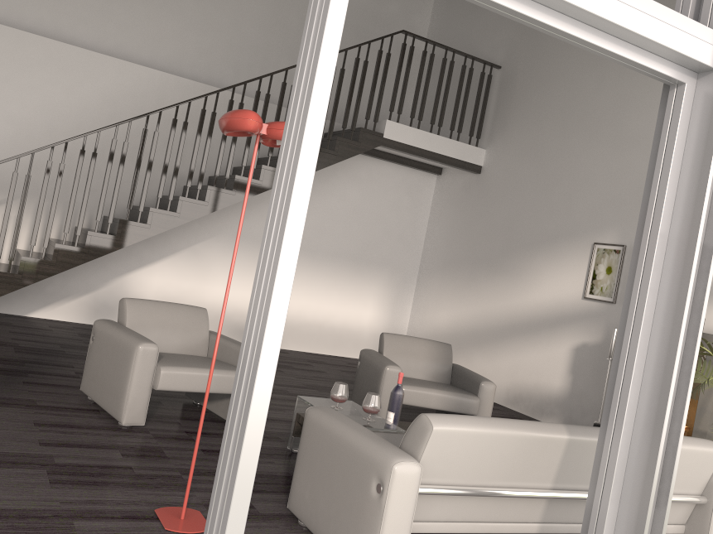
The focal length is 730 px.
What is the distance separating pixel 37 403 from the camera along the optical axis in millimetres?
4604

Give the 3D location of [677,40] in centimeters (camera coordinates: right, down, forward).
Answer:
(116, -82, 265)

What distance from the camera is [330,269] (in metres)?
9.62

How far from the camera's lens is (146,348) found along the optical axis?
14.5 ft

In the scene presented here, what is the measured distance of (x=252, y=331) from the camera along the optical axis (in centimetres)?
208

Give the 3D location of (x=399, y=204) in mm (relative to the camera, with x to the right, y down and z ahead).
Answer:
(588, -850, 10017)

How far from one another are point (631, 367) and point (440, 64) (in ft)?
27.9

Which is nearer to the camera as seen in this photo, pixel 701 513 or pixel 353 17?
pixel 701 513

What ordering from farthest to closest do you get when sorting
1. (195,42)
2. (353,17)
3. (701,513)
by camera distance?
(353,17), (195,42), (701,513)

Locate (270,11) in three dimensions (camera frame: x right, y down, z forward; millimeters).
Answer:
(-1181, -3510, 9934)

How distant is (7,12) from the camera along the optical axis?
8.44m

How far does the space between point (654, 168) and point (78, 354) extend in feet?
16.9

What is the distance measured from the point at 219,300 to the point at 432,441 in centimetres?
635

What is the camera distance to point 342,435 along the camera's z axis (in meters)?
3.19

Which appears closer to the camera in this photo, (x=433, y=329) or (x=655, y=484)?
(x=655, y=484)

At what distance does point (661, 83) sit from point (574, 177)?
130cm

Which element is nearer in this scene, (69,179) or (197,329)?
(197,329)

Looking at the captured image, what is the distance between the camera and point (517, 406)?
8.13 meters

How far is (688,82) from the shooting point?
111 inches

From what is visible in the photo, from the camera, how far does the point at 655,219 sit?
2.84 meters

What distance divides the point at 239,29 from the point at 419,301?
4.43m

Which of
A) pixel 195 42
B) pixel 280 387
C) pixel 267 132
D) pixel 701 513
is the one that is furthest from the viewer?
pixel 195 42

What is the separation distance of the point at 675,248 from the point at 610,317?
15.1 ft
